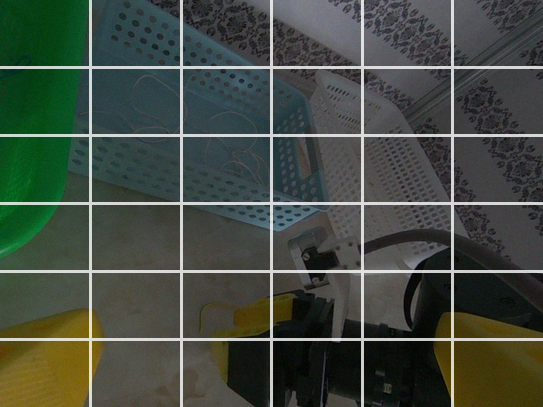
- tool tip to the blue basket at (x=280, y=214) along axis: 28.5 centimetres.
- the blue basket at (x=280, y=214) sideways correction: 1.4 centimetres to the right.
